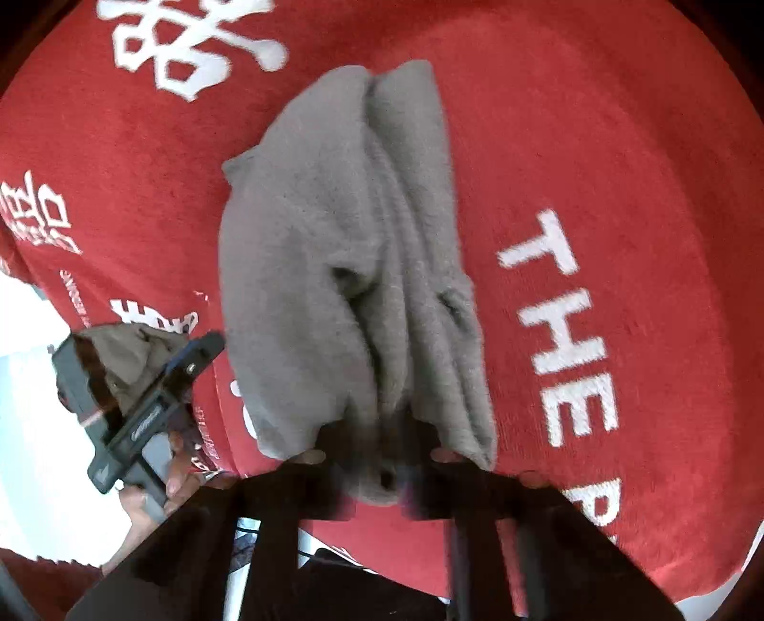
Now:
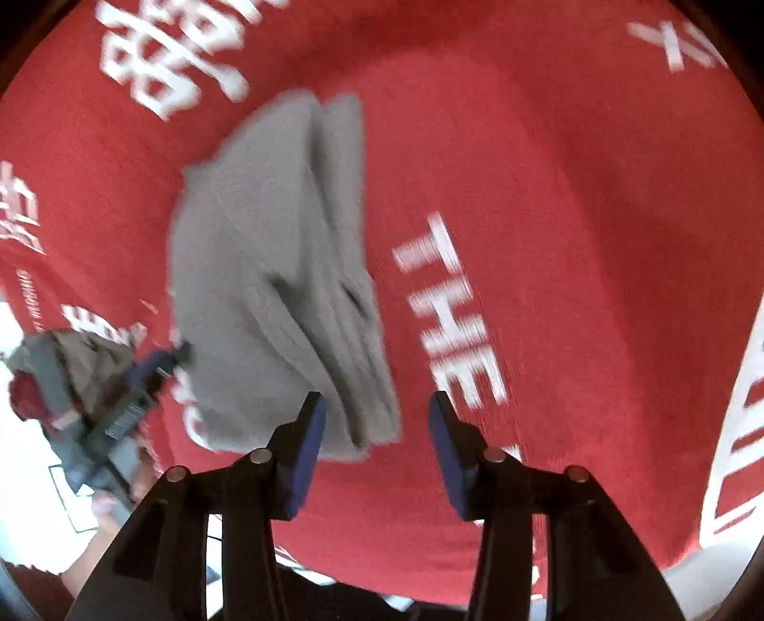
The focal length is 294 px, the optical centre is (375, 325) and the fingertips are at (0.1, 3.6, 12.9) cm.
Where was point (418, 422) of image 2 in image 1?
[516, 448]
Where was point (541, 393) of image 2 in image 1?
[650, 422]
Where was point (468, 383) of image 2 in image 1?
[579, 409]
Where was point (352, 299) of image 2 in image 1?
[444, 304]
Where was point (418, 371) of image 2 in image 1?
[523, 393]
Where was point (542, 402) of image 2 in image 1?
[650, 432]
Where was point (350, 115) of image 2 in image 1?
[419, 82]
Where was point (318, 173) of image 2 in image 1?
[392, 151]
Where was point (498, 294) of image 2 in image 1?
[617, 309]
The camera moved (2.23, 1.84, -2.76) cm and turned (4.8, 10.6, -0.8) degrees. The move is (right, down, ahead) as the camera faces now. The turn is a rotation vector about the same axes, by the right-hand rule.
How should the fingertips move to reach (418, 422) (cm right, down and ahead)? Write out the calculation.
In image 1: (516, 448)
Lens distortion: too large to triangulate
Estimated depth: about 15.4 cm
Right of the camera: about 2.3 cm
Down from the camera: about 5.3 cm
Offset = (right, down, depth) - fingertips = (2.3, 5.3, 15.4) - (0.1, 3.6, 12.9) = (2.2, 1.7, 2.5) cm
Would the fingertips close on that exact spot? no
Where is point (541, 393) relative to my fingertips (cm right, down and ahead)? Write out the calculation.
In image 1: (650, 422)
Lens distortion: too large to triangulate
Estimated depth: about 12.5 cm
Right of the camera: about 8.2 cm
Down from the camera: about 3.3 cm
Offset = (right, down, depth) - fingertips = (8.2, 3.3, 12.5) - (0.1, 3.6, 12.9) = (8.1, -0.3, -0.4) cm
Would the fingertips close on that exact spot? no
